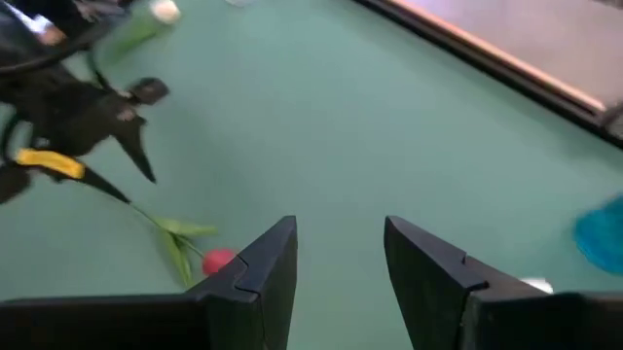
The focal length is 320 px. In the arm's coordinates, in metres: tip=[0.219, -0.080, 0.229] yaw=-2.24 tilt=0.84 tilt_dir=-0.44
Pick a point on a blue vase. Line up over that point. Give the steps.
Blue vase: at (602, 233)
Where the gripper would land: (385, 294)
Error right in the image ≈ 0.193 m
Error up in the image ≈ 0.044 m
Image right, in the arm's axes = (cos(yaw), sin(yaw)) = (cos(-2.24), sin(-2.24)) = (-0.620, -0.784)
Image up, in the arm's axes = (-sin(yaw), cos(yaw)) = (0.784, -0.620)
Move = error right × image right + error up × image up = 0.193 × (-0.620, -0.784) + 0.044 × (0.784, -0.620) = (-0.085, -0.179) m
Target = tip + move = (0.219, -0.080) + (-0.085, -0.179) = (0.134, -0.259) m
Length of the move = √((-0.085)² + (-0.179)²) = 0.198 m
Already lined up (within 0.02 m)? 0.198 ≥ 0.02, so no
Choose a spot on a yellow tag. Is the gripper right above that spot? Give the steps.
Yellow tag: at (49, 162)
Where the gripper would land: (385, 294)
Error right in the image ≈ -0.283 m
Error up in the image ≈ 0.104 m
Image right, in the arm's axes = (cos(yaw), sin(yaw)) = (cos(-2.24), sin(-2.24)) = (-0.620, -0.784)
Image up, in the arm's axes = (-sin(yaw), cos(yaw)) = (0.784, -0.620)
Move = error right × image right + error up × image up = -0.283 × (-0.620, -0.784) + 0.104 × (0.784, -0.620) = (0.257, 0.157) m
Target = tip + move = (0.219, -0.080) + (0.257, 0.157) = (0.476, 0.077) m
Length of the move = √(0.257² + 0.157²) = 0.301 m
Lined up (within 0.02 m)? 0.301 ≥ 0.02, so no
